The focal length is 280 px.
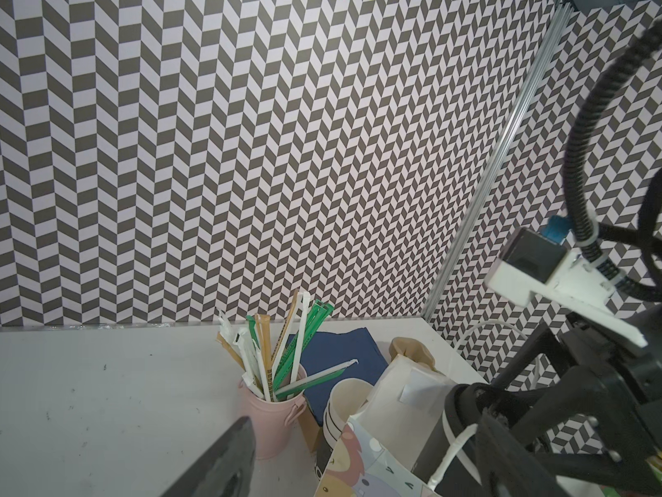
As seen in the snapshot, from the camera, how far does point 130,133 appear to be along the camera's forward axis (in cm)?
49.4

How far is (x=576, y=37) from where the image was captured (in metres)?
0.741

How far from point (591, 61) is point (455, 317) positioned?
0.779 metres

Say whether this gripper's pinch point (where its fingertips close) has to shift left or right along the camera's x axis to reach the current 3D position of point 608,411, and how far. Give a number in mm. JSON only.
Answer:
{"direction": "right", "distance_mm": 145}

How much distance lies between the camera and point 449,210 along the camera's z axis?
906mm

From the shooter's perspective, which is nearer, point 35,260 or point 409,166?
point 35,260

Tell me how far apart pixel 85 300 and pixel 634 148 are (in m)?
1.202

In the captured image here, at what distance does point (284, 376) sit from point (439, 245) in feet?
2.351

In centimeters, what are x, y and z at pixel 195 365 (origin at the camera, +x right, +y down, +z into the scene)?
(-25.6, 21.3, 54.2)

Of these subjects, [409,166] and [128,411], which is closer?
[128,411]

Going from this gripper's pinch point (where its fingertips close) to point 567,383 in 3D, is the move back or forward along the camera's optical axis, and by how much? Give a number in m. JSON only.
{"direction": "forward", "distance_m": 0.062}

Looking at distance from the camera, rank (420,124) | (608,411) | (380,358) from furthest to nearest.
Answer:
1. (420,124)
2. (380,358)
3. (608,411)

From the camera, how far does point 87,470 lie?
0.359 metres

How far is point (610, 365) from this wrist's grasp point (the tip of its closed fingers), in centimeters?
16.4

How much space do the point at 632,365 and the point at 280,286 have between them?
66.1 cm

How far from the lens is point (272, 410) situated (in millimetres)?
387

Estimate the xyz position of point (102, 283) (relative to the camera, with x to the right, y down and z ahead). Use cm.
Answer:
(-42.3, 6.3, 55.2)

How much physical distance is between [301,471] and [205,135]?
558 mm

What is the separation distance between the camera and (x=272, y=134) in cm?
58.8

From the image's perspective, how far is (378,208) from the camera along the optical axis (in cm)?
77.6

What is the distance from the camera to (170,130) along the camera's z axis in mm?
515

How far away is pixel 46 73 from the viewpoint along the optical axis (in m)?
0.435

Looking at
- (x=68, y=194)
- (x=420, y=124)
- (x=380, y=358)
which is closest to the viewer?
(x=68, y=194)

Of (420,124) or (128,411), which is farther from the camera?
(420,124)

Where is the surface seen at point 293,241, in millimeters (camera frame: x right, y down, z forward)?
(-88, -12, 698)

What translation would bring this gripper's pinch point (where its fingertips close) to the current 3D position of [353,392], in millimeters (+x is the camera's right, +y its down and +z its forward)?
(30, 158, 338)

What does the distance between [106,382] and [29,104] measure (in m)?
0.393
